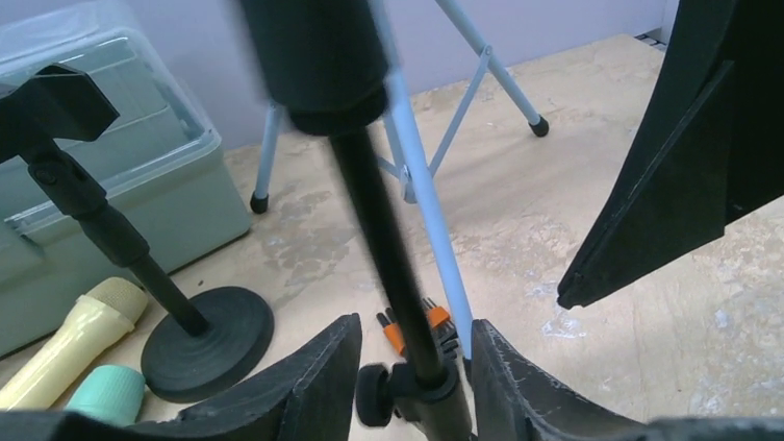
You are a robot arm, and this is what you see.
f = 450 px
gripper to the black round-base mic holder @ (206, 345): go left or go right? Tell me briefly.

Going by the photo, left.

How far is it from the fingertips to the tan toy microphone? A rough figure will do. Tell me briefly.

It's 37 cm.

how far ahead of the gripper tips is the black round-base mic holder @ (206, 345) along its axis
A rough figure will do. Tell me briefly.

That'd be 10 cm.

